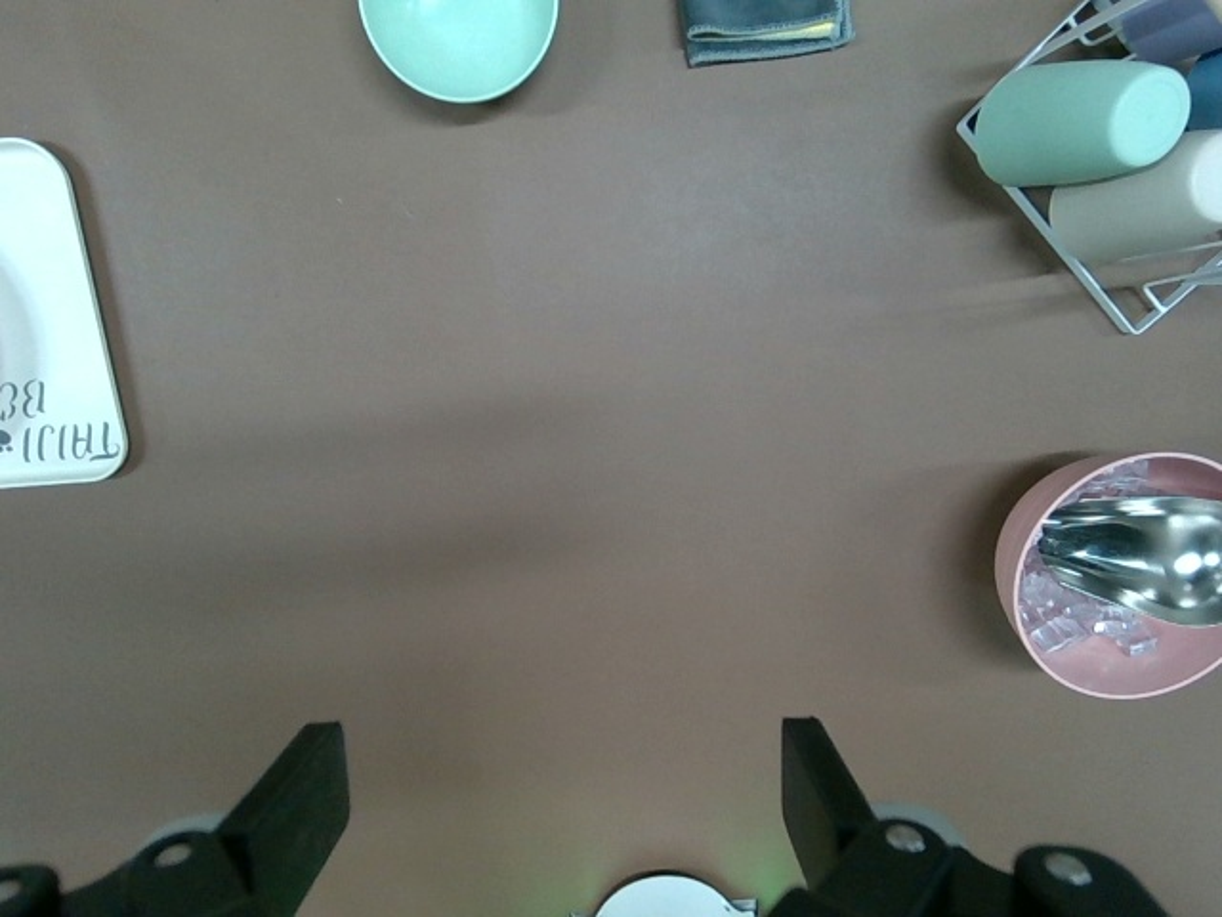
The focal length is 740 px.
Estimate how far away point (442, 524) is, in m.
0.630
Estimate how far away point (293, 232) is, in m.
0.576
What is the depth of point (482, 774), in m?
0.683
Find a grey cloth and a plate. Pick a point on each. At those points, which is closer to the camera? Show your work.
Grey cloth: pixel (722, 29), depth ≈ 53.7 cm
Plate: pixel (62, 415), depth ≈ 60.2 cm
Depths: 53.7 < 60.2
Closer to the camera: grey cloth
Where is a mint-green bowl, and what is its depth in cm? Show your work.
Pixel: (455, 48)
Edges: (377, 51), (545, 51)
Span in pixels = 545 - 377 = 168 px
True span ≈ 11.8 cm
Distance = focal length · true span / span in pixels = 740 · 11.8 / 168 = 52.0 cm
